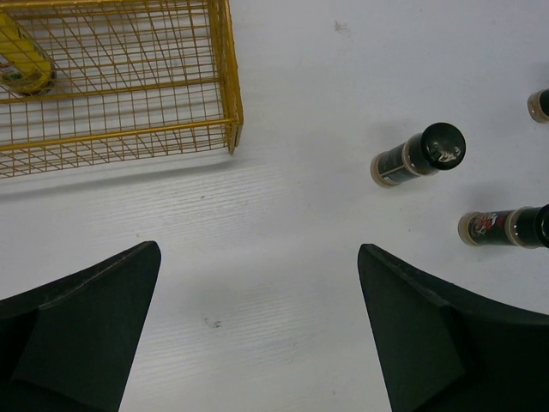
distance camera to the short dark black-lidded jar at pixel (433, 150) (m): 0.273
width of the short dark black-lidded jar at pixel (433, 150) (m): 0.035
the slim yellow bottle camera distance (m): 0.263
